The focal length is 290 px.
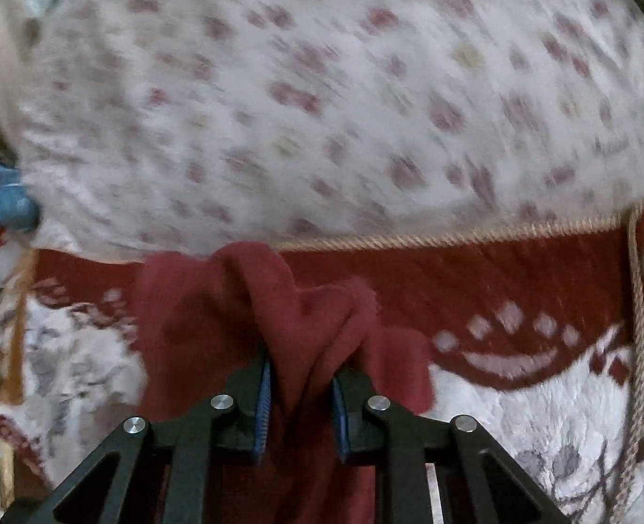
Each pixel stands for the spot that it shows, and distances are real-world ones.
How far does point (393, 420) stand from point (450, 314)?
6.38 inches

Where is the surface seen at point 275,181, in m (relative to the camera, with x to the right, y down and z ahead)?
(-0.043, -0.077, 0.267)

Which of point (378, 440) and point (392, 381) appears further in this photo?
point (392, 381)

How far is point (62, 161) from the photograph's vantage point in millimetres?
393

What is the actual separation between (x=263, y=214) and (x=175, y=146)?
0.134 m

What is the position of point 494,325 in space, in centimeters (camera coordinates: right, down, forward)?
(13.3, 4.7, 19.0)

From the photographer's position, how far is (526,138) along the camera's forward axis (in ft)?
0.571

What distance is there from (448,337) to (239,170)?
24.3 centimetres

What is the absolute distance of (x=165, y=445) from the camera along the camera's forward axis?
0.186 feet

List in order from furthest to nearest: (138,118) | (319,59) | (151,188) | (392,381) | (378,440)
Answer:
(151,188) → (138,118) → (319,59) → (392,381) → (378,440)

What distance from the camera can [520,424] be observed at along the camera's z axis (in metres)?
0.136

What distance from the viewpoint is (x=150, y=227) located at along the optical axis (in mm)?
361

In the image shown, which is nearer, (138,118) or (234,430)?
(234,430)

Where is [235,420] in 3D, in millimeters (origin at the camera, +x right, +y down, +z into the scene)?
(-24, 45, 70)

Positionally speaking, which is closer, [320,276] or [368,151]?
[368,151]

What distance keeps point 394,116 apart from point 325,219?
0.117 meters

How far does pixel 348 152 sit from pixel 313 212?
0.227ft

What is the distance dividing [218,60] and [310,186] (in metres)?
0.164

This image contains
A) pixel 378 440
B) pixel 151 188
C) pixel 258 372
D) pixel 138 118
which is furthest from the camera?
pixel 151 188

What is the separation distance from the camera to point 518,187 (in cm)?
19.6

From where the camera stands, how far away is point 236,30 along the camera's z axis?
0.204m

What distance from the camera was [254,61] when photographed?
0.219 metres

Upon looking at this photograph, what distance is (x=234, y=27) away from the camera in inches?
7.96
